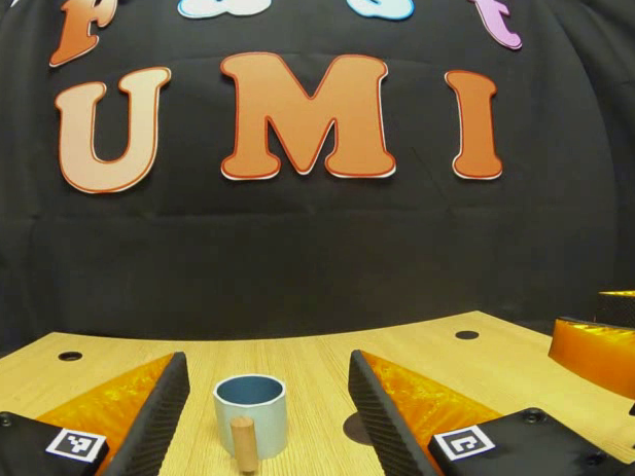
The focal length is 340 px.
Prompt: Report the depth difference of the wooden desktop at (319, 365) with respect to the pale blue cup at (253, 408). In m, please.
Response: From the viewpoint, the wooden desktop at (319, 365) is farther than the pale blue cup at (253, 408) by approximately 0.280 m.

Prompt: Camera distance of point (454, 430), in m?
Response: The z-distance from the camera to point (454, 430) is 0.079 m.

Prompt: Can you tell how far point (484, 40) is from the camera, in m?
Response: The depth at point (484, 40) is 0.654 m.

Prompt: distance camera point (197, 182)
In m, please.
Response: The range from the camera to point (197, 182) is 0.666 m.

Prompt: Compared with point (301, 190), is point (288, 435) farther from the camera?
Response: no

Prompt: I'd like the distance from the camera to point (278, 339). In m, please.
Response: Relative to the camera, point (278, 339) sits at a depth of 0.699 m.

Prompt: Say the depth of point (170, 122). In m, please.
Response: Point (170, 122) is at a depth of 0.639 m.

